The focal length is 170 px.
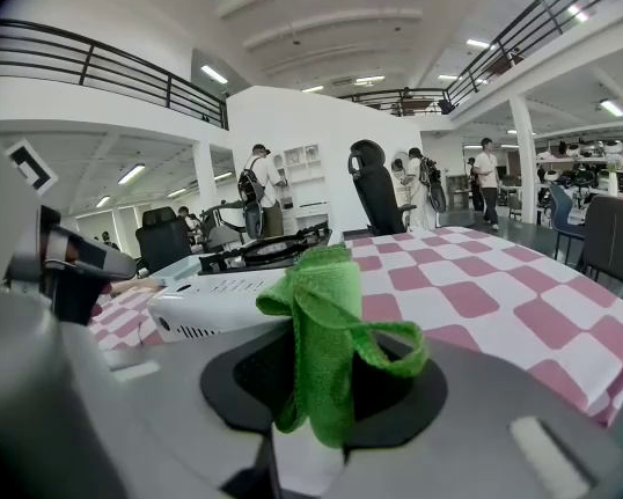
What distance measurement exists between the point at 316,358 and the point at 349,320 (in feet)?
0.086

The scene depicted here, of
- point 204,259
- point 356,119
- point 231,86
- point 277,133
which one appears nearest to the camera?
point 204,259

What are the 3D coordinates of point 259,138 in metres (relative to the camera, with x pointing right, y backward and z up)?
(-1.094, -3.106, 2.236)

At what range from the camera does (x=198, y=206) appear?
4.769 meters

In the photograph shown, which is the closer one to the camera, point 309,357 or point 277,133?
point 309,357

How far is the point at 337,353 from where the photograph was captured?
0.260 ft

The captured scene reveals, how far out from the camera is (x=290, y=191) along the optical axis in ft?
10.892

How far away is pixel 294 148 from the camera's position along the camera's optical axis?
3012mm

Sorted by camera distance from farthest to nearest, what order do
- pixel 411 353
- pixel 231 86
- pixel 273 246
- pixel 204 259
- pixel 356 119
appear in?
1. pixel 231 86
2. pixel 356 119
3. pixel 273 246
4. pixel 204 259
5. pixel 411 353

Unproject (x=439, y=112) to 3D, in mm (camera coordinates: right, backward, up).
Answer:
(3396, -3129, 3668)

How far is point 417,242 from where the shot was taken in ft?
1.421

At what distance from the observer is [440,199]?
199.0cm

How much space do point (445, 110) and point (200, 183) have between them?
6070mm

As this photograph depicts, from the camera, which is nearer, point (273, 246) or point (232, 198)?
point (273, 246)

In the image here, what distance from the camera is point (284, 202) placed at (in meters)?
3.360

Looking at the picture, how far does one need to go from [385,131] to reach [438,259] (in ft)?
11.006

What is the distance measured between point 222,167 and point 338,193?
3501mm

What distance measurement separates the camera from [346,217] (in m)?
3.223

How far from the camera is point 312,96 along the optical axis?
8.675 ft

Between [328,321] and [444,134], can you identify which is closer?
[328,321]

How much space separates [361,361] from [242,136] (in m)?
4.235

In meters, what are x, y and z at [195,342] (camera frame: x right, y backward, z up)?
(-0.055, -0.071, -0.044)

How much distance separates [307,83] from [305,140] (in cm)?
337.6
